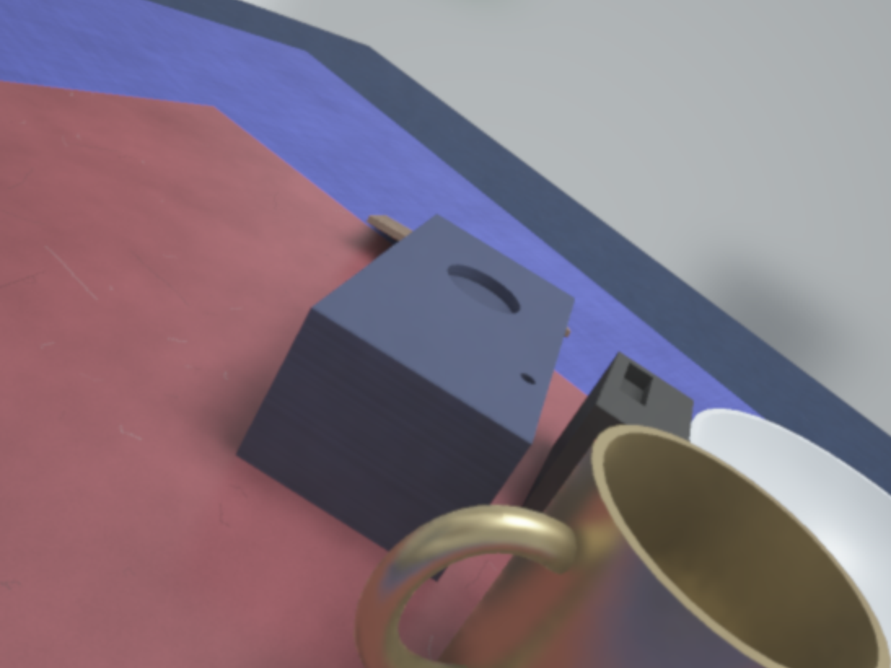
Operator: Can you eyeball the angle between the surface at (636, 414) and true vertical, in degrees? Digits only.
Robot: 89
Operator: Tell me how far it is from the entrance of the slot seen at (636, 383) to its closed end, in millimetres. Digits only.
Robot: 8
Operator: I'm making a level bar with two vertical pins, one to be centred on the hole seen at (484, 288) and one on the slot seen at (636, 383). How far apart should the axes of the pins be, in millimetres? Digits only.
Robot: 74
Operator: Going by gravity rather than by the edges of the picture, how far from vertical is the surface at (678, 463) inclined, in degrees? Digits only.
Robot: 0
